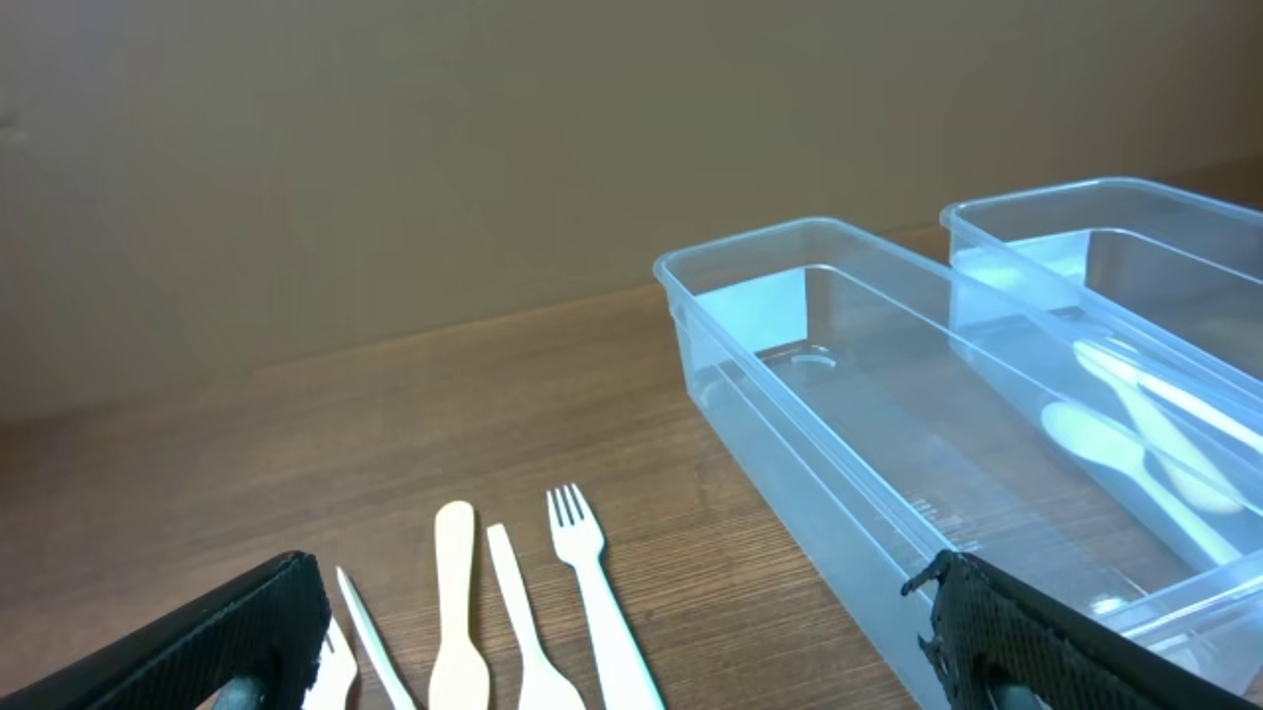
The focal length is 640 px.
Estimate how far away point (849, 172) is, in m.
0.616
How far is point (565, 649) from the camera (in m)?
0.291
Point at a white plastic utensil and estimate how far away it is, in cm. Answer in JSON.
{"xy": [458, 677], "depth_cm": 28.4}
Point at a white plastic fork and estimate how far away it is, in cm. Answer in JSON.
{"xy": [624, 671], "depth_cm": 27.6}
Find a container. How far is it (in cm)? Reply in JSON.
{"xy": [900, 411], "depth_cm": 40.3}
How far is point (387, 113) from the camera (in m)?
0.518
